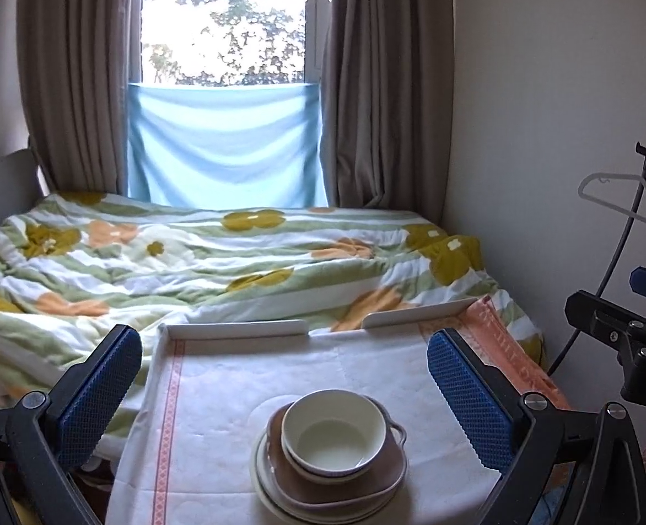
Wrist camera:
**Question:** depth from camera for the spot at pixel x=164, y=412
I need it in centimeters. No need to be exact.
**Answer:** 45

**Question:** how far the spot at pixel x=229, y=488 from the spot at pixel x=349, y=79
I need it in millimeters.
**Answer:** 1648

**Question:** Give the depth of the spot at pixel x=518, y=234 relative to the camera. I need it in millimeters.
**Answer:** 1207

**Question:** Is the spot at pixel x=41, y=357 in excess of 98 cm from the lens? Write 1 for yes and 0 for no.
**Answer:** 0

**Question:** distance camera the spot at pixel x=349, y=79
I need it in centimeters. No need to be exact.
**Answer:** 148

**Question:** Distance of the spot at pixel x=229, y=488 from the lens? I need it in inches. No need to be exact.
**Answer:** 14

